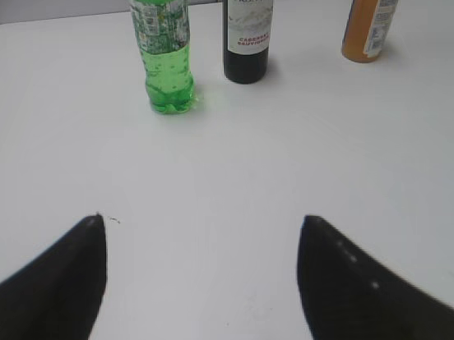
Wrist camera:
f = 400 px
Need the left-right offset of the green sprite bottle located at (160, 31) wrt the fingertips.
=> Estimate: 0.038 m to the left.
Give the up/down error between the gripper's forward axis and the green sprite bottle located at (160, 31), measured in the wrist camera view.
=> Target offset 0.030 m up.
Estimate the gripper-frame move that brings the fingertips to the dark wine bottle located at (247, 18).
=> 0.057 m to the right, 0.039 m up and 0.382 m forward, gripper frame.
